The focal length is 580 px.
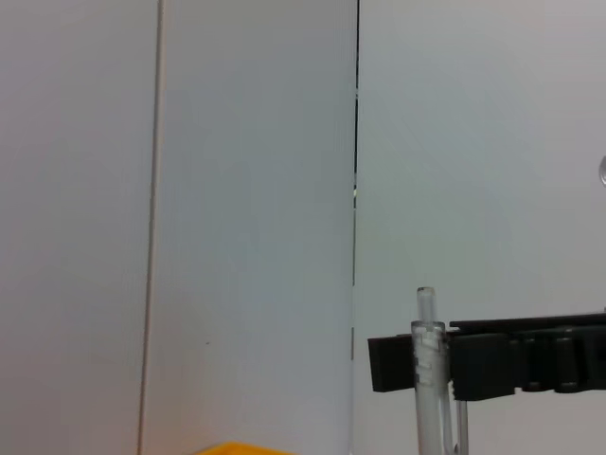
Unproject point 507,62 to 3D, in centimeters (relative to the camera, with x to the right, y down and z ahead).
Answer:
(27.0, -21.4, 74.3)

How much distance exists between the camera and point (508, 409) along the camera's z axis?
705 millimetres

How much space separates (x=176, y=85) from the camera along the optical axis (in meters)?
0.487

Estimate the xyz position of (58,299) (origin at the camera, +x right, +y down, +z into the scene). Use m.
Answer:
(-0.156, 0.046, 0.382)

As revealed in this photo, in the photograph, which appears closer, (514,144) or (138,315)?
(138,315)

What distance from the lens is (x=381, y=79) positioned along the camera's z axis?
809mm

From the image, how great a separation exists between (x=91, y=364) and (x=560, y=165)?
58.1 cm

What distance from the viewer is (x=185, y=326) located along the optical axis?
1.603 feet

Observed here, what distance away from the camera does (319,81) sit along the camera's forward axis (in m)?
0.719

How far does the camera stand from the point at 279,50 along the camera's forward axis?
0.636 meters

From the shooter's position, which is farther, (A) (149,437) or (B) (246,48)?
(B) (246,48)

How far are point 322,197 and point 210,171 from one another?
0.748ft

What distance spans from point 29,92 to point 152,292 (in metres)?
0.172

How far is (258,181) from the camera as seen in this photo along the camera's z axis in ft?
1.953

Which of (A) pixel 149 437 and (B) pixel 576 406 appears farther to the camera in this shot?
(B) pixel 576 406

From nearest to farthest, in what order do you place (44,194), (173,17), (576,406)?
(44,194), (173,17), (576,406)

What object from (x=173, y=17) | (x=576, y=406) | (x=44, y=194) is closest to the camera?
(x=44, y=194)

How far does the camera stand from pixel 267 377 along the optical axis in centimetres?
60.2

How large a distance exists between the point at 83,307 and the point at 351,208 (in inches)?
18.57

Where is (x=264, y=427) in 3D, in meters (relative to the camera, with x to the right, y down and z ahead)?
(-0.033, 0.203, 0.594)

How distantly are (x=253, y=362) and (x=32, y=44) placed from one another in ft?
1.148

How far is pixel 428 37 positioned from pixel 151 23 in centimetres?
44.8

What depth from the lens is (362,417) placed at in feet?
2.572
